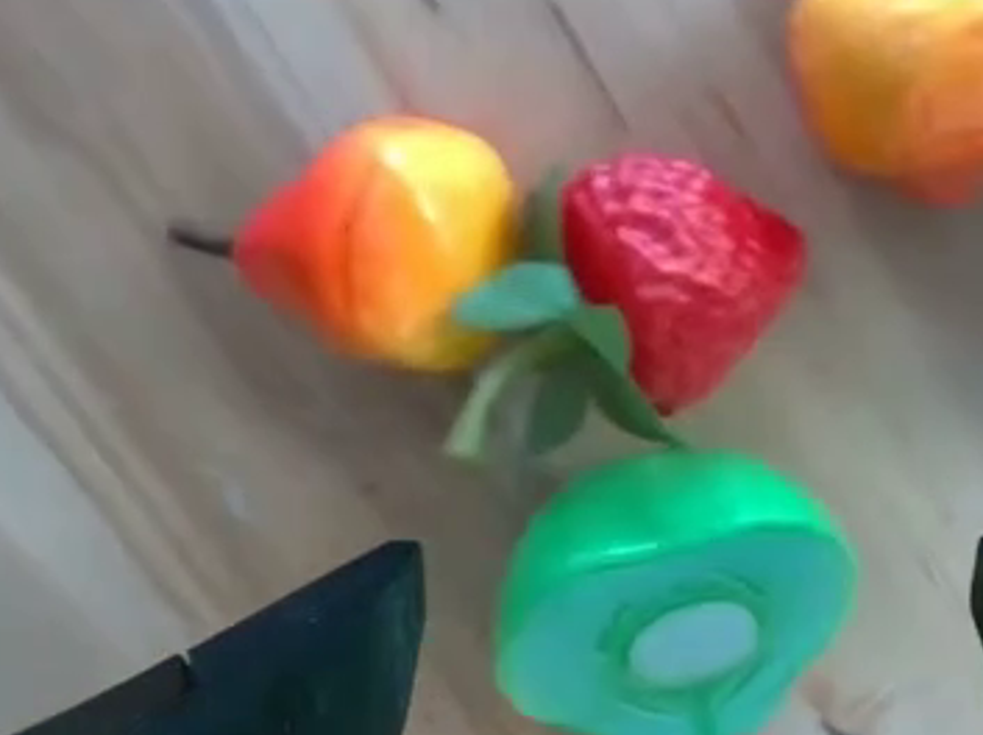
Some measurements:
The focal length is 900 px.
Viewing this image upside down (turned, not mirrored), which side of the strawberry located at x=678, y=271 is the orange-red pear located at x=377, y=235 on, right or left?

right

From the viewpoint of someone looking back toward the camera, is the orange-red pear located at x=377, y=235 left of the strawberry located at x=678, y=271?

no

